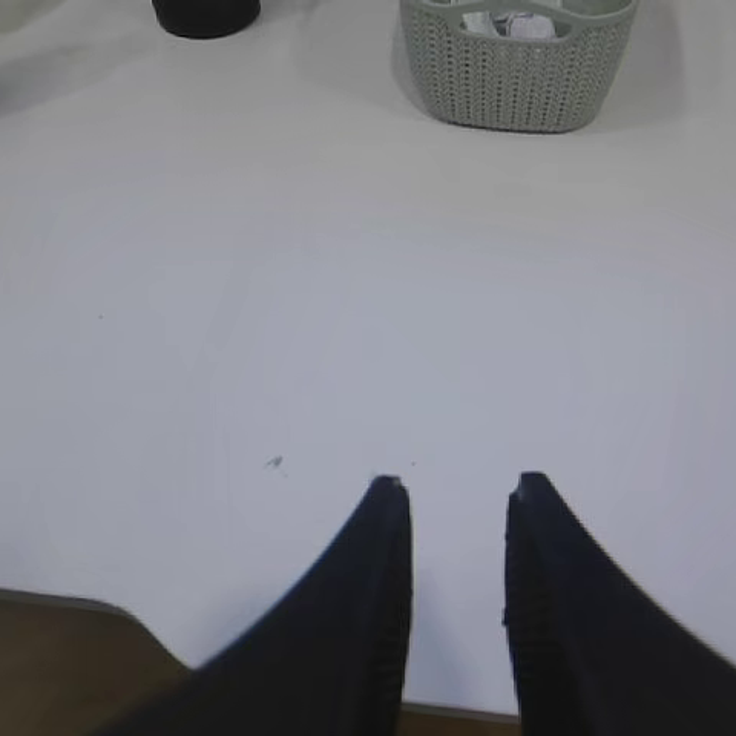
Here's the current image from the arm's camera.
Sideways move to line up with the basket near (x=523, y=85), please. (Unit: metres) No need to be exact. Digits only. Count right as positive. +0.05
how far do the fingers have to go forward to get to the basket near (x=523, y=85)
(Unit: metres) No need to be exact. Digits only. 0.40
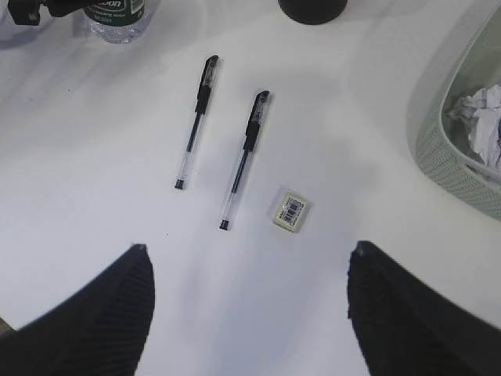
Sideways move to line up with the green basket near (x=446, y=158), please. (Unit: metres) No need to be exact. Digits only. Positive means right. +0.16
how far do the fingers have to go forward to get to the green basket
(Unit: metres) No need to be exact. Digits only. 0.18
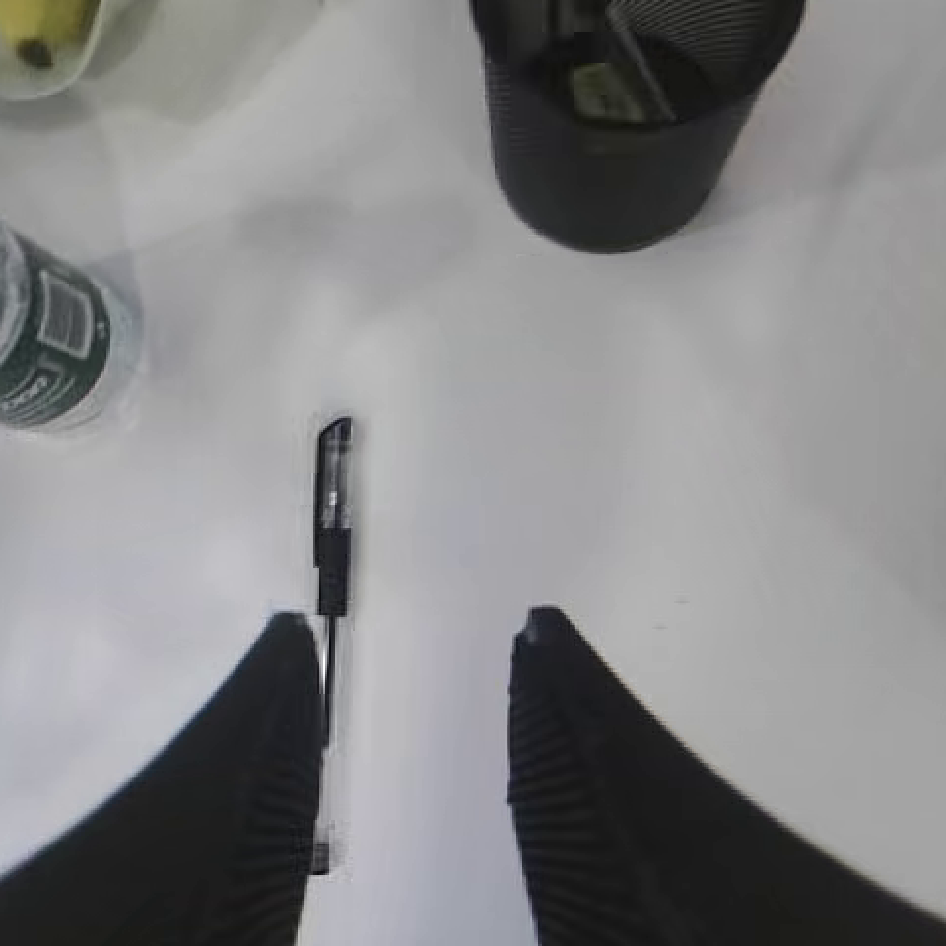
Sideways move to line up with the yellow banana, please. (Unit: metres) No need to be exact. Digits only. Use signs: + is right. -0.12
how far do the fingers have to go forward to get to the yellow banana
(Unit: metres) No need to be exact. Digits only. 0.25
